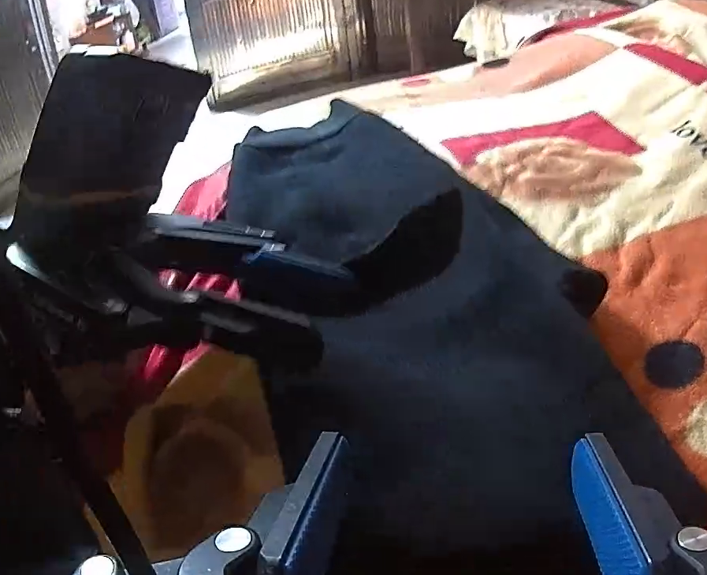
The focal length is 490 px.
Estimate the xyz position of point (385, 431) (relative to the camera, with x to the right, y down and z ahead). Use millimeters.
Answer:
(10, 49, 163)

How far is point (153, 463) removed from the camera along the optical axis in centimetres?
19.9

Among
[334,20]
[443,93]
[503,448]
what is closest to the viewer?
[503,448]

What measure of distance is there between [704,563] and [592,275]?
0.174 m

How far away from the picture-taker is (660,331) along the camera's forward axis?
0.189 meters

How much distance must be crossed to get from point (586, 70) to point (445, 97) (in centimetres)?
15.8

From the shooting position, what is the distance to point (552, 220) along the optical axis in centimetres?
26.7

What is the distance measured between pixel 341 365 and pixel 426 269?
0.202 feet

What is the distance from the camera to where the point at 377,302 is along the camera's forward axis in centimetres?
21.2

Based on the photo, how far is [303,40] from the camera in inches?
92.42

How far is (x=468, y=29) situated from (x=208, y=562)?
5.920 ft

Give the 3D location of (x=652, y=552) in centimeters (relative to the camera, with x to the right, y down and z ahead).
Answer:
(4.6, 4.2, 5.8)

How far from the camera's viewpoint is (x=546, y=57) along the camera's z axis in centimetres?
48.9

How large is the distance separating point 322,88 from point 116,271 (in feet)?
8.128

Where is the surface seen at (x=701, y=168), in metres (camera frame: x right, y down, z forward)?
(0.248, -0.093, 0.281)

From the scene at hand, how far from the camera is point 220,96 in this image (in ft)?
7.886

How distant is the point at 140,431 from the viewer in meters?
0.213

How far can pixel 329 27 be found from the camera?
232.8 centimetres

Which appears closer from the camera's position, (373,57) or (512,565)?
(512,565)

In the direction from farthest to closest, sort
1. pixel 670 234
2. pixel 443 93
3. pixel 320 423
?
pixel 443 93 > pixel 670 234 > pixel 320 423

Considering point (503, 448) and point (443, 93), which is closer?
point (503, 448)

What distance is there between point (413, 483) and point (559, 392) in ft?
0.196

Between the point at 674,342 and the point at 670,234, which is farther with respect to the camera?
the point at 670,234
